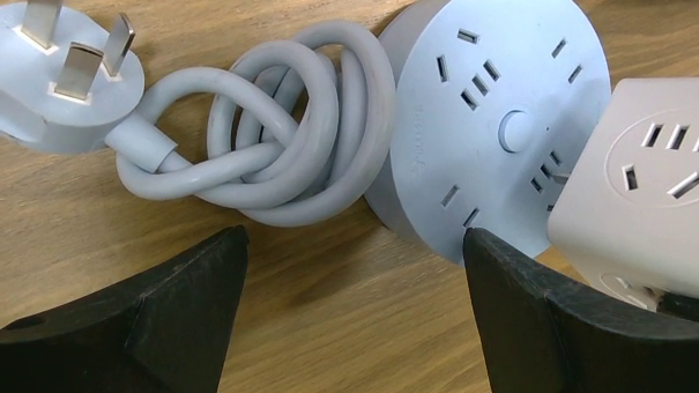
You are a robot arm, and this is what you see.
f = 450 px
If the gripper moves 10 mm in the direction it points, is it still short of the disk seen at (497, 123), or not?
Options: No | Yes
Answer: Yes
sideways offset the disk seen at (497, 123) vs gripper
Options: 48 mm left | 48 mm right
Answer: 48 mm right
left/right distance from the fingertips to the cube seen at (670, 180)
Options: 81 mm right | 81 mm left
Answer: 81 mm right
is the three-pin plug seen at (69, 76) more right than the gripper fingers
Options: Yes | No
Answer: No
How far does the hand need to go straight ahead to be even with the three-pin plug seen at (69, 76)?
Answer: 6 mm
